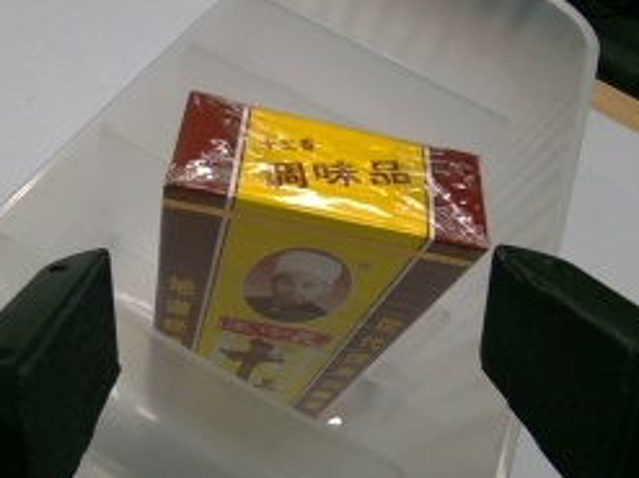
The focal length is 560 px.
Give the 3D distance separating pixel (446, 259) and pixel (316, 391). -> 3.3 inches
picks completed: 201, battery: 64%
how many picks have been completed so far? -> 201 picks have been completed.
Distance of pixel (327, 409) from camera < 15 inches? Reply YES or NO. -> YES
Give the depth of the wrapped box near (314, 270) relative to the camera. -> 4.6 inches
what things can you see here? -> a seasoning box, a clear plastic bin, gripper fingers
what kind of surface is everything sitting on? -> a pale, whitish tabletop
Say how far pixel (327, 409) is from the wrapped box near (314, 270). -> 4.2 inches
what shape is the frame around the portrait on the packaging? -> it's an oval, close to a circle.
